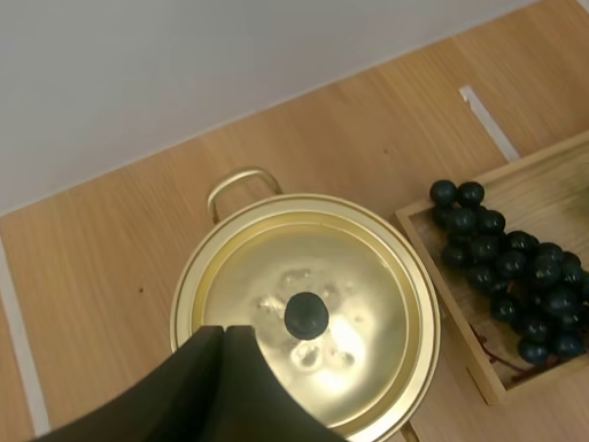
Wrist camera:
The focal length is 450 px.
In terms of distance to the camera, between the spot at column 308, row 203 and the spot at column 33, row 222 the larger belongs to the spot at column 33, row 222.
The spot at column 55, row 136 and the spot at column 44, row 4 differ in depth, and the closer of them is the spot at column 44, row 4.
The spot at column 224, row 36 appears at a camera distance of 32.4 cm.
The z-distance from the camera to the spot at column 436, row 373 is 34.3 cm.
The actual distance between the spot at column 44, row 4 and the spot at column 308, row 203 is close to 19.4 cm.
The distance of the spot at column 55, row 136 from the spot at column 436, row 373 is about 34.4 cm.
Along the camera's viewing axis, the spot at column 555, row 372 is 32.0 cm out.
